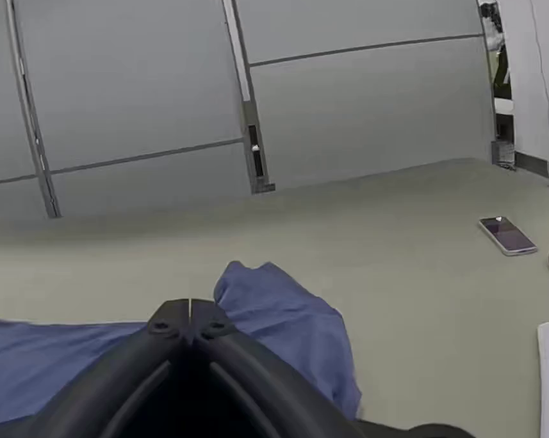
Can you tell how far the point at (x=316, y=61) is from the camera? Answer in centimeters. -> It's 144.2 cm away.
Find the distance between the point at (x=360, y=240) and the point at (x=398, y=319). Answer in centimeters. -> Around 26.8 cm.
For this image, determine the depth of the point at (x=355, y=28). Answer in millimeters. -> Roughly 1411 mm.
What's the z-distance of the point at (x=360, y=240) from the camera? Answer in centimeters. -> The depth is 77.3 cm.
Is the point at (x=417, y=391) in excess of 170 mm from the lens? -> yes
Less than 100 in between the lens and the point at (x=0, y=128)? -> yes
